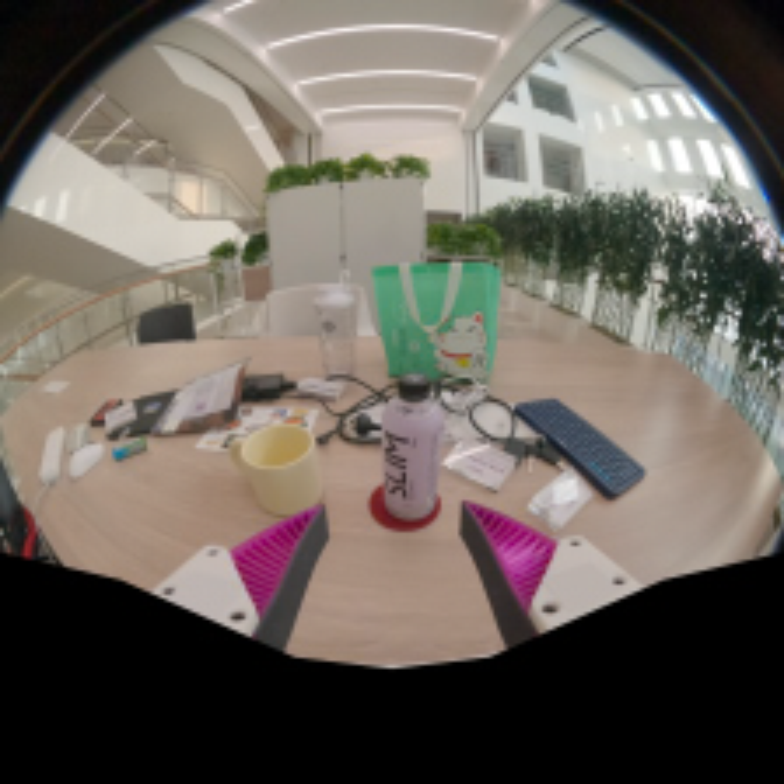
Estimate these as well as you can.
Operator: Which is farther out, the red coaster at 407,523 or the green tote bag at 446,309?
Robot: the green tote bag
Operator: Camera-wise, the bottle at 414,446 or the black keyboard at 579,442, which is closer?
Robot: the bottle
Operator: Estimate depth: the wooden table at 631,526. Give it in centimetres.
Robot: roughly 28.2 centimetres
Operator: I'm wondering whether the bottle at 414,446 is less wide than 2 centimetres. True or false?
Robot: false
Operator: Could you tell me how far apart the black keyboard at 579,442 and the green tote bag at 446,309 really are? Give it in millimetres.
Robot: roughly 361 millimetres
